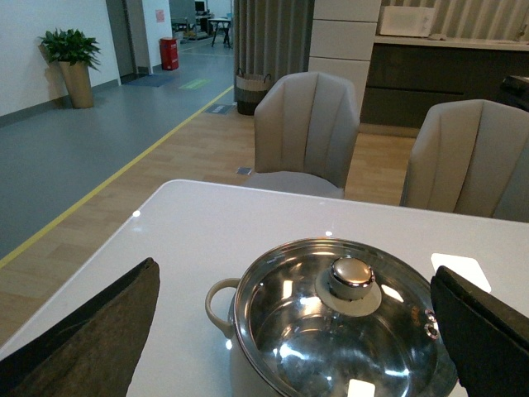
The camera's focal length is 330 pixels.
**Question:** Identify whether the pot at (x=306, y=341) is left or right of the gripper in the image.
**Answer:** Right.

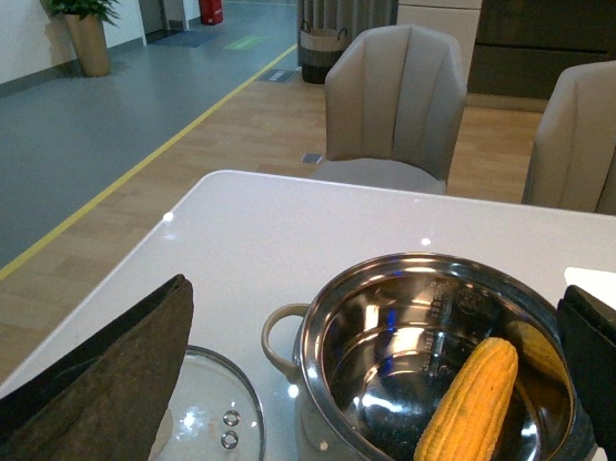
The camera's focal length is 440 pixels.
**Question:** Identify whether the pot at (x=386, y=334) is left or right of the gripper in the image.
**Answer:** Right.

